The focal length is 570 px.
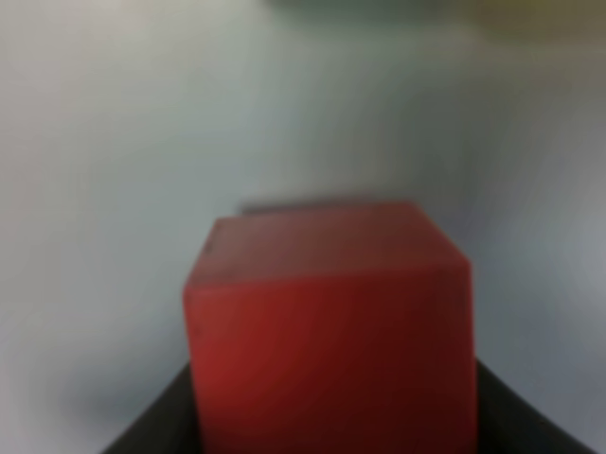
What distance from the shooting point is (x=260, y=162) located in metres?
0.116

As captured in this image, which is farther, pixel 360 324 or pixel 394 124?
pixel 394 124

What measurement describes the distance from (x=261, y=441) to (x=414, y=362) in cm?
2.7

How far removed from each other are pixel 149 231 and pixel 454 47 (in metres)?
0.071

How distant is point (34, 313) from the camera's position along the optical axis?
0.395 ft

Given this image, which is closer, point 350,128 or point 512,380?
point 350,128

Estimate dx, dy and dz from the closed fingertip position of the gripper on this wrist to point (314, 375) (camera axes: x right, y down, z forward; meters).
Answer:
(-0.003, -0.009, -0.032)

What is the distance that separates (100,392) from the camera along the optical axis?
0.102m

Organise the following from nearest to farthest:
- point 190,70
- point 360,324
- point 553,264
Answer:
point 360,324, point 190,70, point 553,264

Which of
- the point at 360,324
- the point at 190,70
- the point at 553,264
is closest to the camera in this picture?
the point at 360,324

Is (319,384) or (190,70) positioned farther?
(190,70)

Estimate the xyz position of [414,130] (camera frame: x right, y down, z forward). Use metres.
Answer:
(0.023, -0.021, 0.117)

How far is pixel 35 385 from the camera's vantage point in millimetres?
127

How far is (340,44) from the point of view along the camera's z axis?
0.111 m

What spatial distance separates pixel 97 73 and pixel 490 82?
76mm

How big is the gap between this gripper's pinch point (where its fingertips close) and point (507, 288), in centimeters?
4.7

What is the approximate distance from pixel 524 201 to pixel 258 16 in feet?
0.223

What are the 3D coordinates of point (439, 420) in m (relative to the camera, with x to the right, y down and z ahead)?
(0.022, 0.030, 0.090)

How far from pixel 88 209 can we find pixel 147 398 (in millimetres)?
47

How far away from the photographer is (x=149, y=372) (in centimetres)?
12.9

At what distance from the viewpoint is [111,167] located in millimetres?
112

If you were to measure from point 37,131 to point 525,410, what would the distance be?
0.324ft

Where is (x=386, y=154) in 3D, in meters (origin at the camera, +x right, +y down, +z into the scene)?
(0.018, -0.016, 0.118)

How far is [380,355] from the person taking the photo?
87 millimetres

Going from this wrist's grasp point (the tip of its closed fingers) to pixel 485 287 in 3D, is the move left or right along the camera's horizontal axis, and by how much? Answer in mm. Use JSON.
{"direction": "right", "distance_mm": 37}

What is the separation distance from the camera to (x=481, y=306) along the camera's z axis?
13.2 cm
